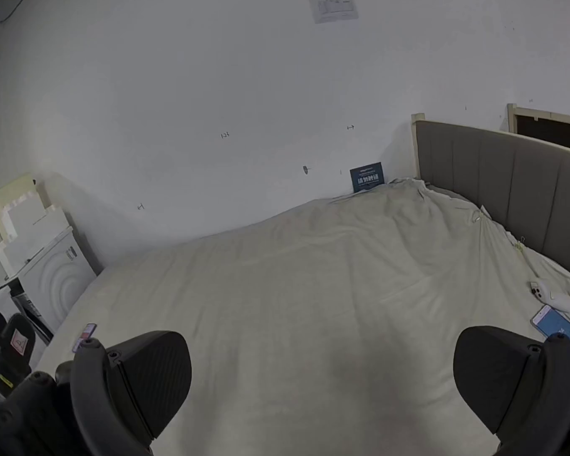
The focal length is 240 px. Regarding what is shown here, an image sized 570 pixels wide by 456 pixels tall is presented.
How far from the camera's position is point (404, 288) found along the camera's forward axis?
0.536 m

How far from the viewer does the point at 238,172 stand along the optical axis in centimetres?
119.1

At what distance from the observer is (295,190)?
4.044 feet

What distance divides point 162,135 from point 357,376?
1.297 metres

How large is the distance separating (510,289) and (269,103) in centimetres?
117.4

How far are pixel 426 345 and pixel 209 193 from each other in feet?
3.833

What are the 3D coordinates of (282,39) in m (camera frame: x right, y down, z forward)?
(-0.051, -0.883, 0.896)

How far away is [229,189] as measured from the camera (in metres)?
1.229

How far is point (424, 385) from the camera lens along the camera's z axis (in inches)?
12.86

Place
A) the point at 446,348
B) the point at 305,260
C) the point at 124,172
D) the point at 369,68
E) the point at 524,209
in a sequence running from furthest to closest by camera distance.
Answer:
the point at 124,172
the point at 369,68
the point at 305,260
the point at 524,209
the point at 446,348

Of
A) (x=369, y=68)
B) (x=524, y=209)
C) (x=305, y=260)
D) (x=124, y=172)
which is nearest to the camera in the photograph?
(x=524, y=209)

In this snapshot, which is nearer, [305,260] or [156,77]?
[305,260]

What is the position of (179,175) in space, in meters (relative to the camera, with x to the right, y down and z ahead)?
(-0.572, -0.267, 1.195)

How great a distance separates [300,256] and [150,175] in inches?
38.05

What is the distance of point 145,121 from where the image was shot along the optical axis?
3.475ft

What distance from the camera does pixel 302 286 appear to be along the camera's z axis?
0.679 m

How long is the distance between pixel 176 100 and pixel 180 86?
0.074m

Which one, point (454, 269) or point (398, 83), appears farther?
point (398, 83)

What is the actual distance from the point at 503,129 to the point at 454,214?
1092 mm

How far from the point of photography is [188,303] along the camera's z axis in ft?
2.507

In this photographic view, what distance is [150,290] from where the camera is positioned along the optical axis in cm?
91.3

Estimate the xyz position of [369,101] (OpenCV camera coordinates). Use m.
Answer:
(0.404, -0.632, 1.024)

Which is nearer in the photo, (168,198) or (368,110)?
(368,110)
